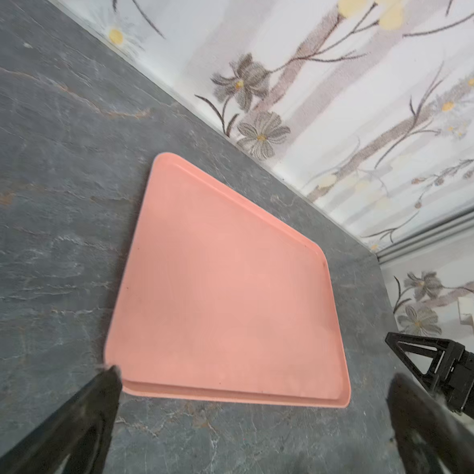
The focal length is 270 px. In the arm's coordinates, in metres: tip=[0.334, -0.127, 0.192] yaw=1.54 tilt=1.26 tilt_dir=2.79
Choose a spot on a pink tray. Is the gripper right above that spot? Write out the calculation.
Pink tray: pixel (224, 327)
Going straight down, the gripper lands at: (75, 422)
Gap right in the picture ~ 0.127 m
Gap up in the picture ~ 0.093 m
Picture right, in the arm's axes = (cos(yaw), sin(yaw)) = (cos(1.54), sin(1.54)) = (0.031, 1.000)
Picture up, in the arm's axes = (-sin(yaw), cos(yaw)) = (-1.000, 0.031)
Move = gap right * picture right + gap up * picture up = 0.127 * (0.031, 1.000) + 0.093 * (-1.000, 0.031) = (-0.089, 0.130) m
Target = tip + move = (0.334, -0.127) + (-0.089, 0.130) = (0.245, 0.003) m
Distance to move = sqrt((-0.089)**2 + 0.130**2) = 0.158 m
Lined up (within 0.02 m)? 0.158 >= 0.02, so no
